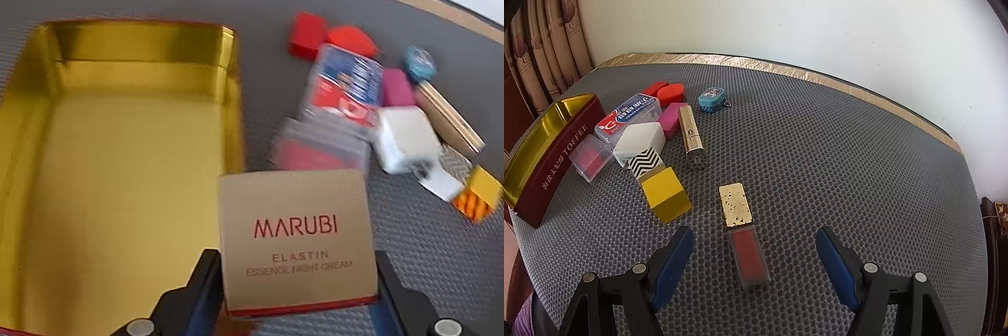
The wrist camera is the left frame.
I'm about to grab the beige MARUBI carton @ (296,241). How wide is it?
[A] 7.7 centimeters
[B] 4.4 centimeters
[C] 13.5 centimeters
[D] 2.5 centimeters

[B] 4.4 centimeters

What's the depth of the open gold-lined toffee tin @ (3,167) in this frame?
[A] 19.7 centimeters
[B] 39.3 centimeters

[A] 19.7 centimeters

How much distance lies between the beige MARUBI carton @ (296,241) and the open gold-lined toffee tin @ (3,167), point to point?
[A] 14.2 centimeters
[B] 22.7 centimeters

[B] 22.7 centimeters

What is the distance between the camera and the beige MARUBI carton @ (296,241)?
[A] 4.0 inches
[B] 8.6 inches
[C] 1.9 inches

[A] 4.0 inches

